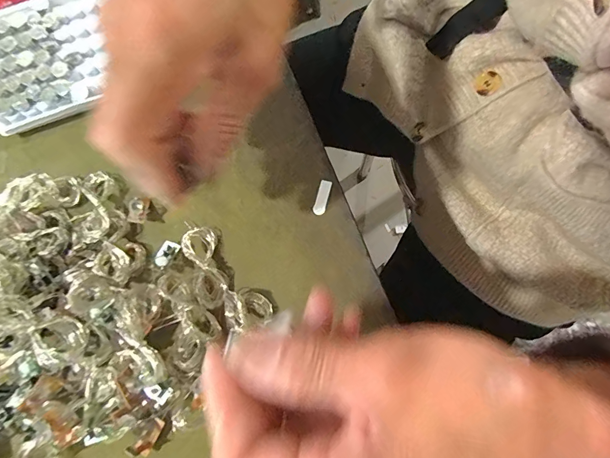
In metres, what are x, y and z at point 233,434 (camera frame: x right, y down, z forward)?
(-0.024, 0.070, 0.132)

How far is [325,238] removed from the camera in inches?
9.81

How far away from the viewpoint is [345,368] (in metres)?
0.130

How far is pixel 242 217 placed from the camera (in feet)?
0.858

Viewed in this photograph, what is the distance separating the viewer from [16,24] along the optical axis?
0.292m

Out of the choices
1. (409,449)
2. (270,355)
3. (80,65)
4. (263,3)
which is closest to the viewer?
(409,449)

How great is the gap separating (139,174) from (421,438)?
141 mm

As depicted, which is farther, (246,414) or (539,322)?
(539,322)

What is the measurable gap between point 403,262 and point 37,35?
39.9cm

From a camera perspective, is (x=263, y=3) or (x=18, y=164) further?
(x=18, y=164)

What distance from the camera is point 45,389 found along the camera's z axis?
22.3cm

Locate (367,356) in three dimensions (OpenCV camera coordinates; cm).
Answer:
(2.2, 4.4, 13.0)

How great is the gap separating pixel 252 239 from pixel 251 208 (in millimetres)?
22

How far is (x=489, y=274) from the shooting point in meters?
0.377

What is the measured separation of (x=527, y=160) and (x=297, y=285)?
21.3 centimetres

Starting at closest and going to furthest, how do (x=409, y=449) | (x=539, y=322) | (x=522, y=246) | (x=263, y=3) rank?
(x=409, y=449), (x=263, y=3), (x=522, y=246), (x=539, y=322)

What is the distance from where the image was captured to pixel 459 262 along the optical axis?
0.397 meters

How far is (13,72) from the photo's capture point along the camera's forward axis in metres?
0.284

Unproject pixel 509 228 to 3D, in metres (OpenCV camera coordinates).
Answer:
(0.196, 0.000, 0.349)

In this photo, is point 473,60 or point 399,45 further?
point 399,45

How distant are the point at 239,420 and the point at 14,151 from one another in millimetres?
270

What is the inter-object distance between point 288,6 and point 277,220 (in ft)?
0.410

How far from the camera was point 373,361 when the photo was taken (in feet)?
0.417
